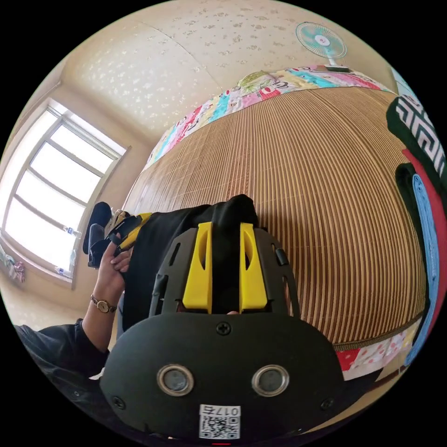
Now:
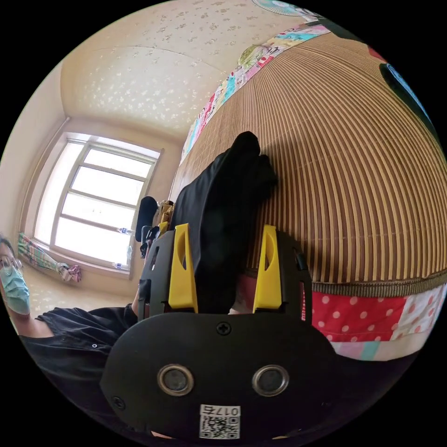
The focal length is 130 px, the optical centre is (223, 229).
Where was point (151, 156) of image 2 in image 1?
[116, 151]
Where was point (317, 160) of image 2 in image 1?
[316, 243]
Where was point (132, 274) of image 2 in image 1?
[74, 283]
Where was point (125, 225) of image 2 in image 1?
[72, 224]
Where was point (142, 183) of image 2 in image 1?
[98, 178]
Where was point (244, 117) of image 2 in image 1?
[235, 146]
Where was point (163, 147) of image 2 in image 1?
[130, 145]
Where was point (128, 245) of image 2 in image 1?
[72, 249]
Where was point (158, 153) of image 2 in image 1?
[124, 150]
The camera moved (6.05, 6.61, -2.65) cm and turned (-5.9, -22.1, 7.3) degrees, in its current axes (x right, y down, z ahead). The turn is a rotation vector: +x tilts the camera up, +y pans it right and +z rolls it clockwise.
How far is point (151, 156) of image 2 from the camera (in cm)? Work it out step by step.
Same point in image 1: (116, 151)
Lens distortion: too large to triangulate
Estimated depth ~ 158.2 cm
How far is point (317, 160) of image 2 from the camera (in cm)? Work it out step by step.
Same point in image 1: (316, 243)
Lens distortion: too large to triangulate
Estimated depth ~ 11.6 cm
